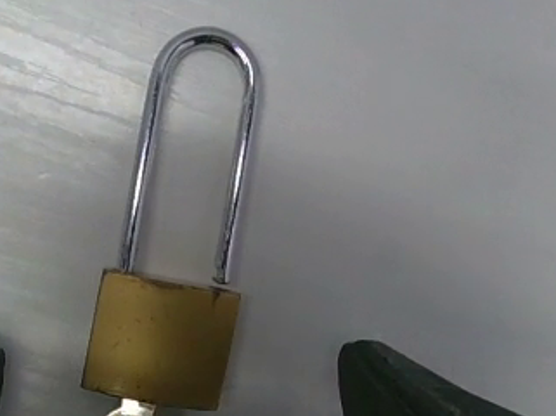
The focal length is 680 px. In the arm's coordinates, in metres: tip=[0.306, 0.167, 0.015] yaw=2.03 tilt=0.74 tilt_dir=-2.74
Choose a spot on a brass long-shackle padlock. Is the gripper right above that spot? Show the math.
Brass long-shackle padlock: at (163, 338)
Where the gripper would land: (167, 352)
Error right in the image ≈ -0.001 m
Error up in the image ≈ 0.003 m
Image right, in the arm's axes = (cos(yaw), sin(yaw)) = (cos(2.03), sin(2.03)) = (-0.443, 0.896)
Image up, in the arm's axes = (-sin(yaw), cos(yaw)) = (-0.896, -0.443)
Move = error right · image right + error up · image up = -0.001 · (-0.443, 0.896) + 0.003 · (-0.896, -0.443) = (-0.002, -0.002) m
Goal = tip + move = (0.306, 0.167) + (-0.002, -0.002) = (0.304, 0.165) m
Length of the move = √((-0.002)² + (-0.002)²) = 0.003 m
Lined up (within 0.02 m)? 0.003 < 0.02, so yes
